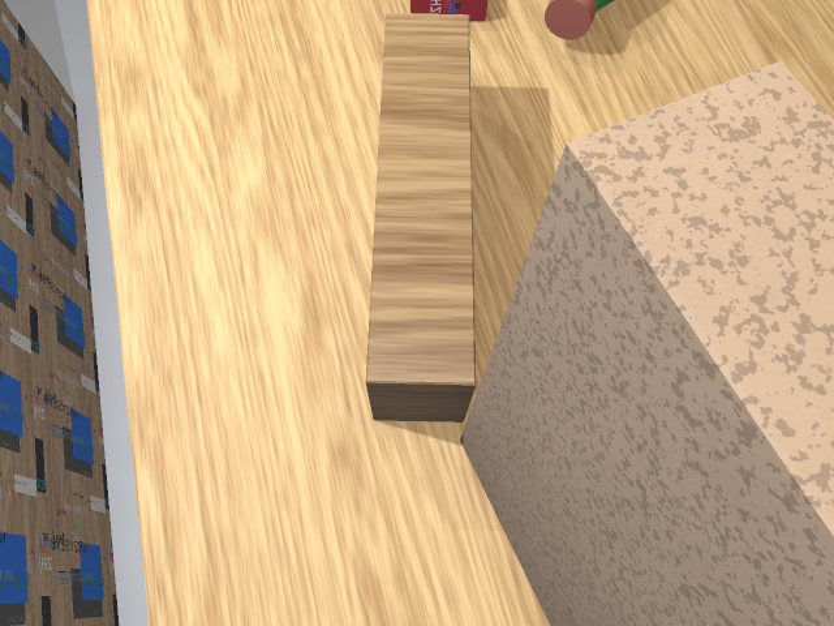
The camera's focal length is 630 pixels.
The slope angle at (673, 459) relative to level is 90 deg.
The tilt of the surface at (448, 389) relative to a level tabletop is 88 deg.
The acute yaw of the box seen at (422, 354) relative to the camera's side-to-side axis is 89 deg.
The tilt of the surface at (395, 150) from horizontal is 0 deg.
